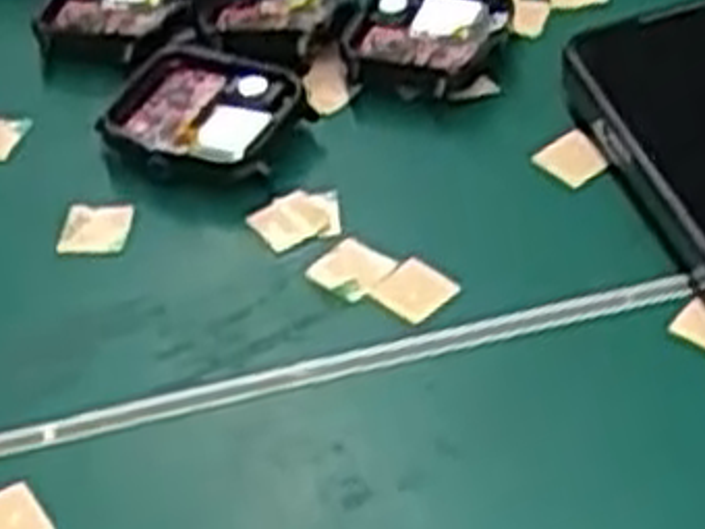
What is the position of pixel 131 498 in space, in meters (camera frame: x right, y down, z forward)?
(-0.043, 0.046, 0.303)

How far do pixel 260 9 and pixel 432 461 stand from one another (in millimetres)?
151

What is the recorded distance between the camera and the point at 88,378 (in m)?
0.323

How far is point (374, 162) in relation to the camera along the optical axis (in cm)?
37.9

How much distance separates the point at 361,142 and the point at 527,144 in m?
0.041

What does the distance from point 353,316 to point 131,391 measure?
5.0 centimetres

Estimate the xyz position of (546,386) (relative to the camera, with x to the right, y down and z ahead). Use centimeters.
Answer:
(4.1, 2.6, 32.0)

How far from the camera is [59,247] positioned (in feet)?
1.163

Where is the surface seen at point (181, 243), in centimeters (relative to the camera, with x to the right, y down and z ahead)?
(-3.9, -0.5, 35.7)

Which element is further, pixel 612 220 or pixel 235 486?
pixel 612 220

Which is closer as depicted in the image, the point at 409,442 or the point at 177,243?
the point at 409,442

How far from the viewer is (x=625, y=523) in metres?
0.289

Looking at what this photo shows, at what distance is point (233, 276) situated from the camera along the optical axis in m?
0.345

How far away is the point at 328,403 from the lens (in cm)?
31.8

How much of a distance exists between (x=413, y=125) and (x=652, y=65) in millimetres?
60

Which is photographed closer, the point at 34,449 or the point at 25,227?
the point at 34,449

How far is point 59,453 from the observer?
315 millimetres

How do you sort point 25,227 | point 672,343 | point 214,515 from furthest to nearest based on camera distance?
point 25,227 → point 672,343 → point 214,515

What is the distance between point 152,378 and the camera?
0.324 meters

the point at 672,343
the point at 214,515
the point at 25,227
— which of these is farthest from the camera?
the point at 25,227

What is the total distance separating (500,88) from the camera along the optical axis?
0.388 m

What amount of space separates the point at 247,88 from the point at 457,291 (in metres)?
0.082
